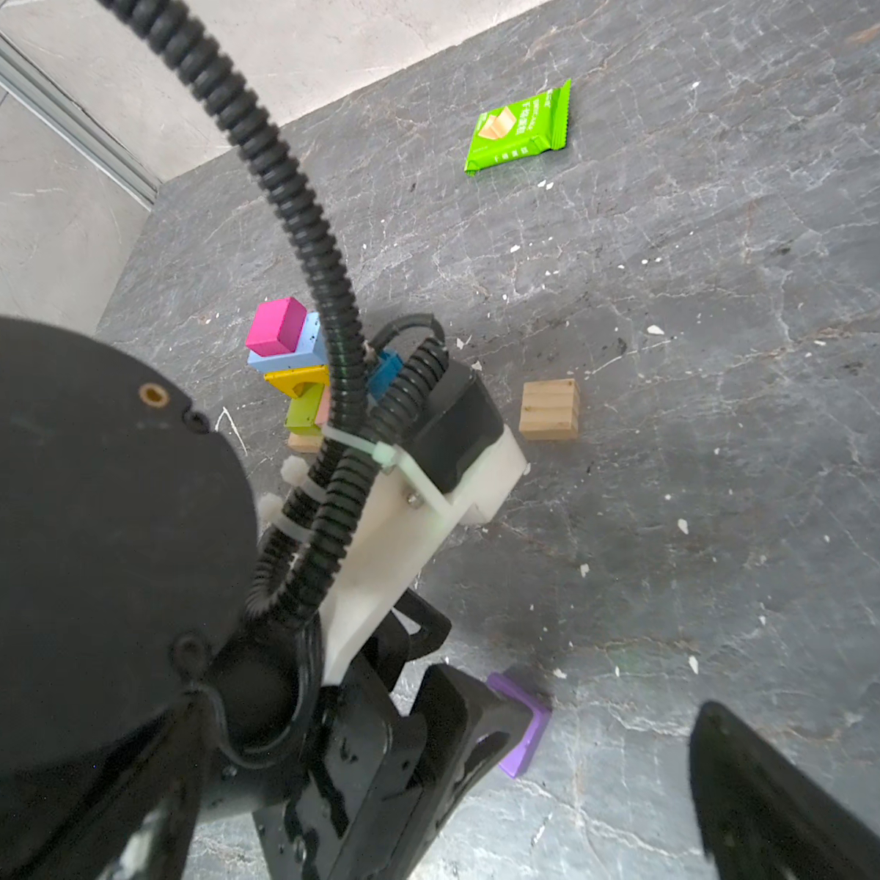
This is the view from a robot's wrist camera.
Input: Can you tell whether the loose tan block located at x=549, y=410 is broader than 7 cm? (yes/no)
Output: No.
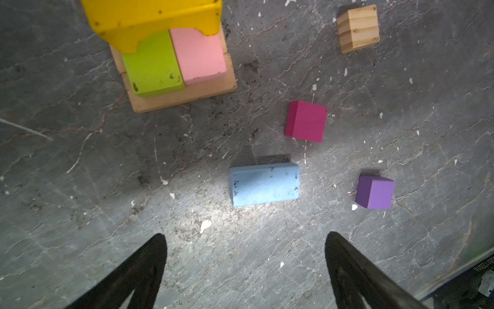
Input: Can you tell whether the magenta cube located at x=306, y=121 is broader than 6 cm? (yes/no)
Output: No.
